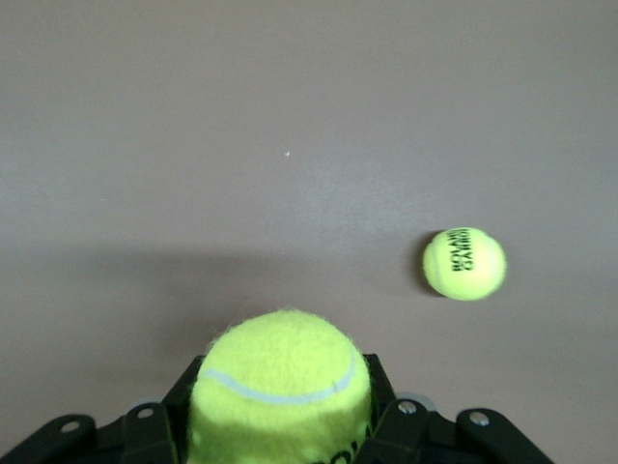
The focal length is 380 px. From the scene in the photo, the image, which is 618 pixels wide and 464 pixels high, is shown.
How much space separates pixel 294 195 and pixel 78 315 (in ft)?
0.778

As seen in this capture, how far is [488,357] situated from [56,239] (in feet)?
1.437

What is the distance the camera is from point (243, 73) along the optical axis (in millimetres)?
362

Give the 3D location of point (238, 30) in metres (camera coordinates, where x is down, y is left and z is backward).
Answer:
(-0.198, 0.070, -0.362)

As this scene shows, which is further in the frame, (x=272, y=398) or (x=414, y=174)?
(x=414, y=174)

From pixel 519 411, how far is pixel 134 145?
46.4cm

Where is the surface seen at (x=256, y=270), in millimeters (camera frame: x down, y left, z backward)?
(35, 53, -362)

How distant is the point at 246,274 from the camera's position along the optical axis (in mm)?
362

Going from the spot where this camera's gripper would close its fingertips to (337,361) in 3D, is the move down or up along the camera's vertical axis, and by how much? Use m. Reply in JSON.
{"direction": "up", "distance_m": 0.019}

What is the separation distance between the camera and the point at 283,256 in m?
0.363

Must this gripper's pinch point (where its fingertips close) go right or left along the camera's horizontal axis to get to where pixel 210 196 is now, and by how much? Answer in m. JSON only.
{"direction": "left", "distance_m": 0.086}

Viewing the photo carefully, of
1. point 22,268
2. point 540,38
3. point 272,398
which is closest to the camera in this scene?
point 272,398

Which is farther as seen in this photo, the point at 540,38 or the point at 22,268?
the point at 540,38

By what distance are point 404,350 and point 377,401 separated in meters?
0.266

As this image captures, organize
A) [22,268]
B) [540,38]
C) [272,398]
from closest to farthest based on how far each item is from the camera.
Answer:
1. [272,398]
2. [22,268]
3. [540,38]

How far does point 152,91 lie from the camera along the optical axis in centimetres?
35.8

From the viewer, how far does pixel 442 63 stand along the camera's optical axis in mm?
371

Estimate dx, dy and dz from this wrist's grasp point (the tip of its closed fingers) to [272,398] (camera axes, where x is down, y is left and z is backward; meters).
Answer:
(-0.013, 0.000, 0.058)

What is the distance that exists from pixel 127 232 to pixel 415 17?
0.353 m

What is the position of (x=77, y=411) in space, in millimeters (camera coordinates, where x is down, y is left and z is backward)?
(170, 224, -355)

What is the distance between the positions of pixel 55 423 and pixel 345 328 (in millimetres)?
287

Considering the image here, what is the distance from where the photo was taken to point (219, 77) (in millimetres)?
361

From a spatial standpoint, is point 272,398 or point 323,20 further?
point 323,20

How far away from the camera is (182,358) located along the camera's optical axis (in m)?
0.359

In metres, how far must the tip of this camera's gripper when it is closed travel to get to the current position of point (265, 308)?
0.202

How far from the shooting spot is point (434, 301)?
370 millimetres

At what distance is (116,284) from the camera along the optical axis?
356 millimetres
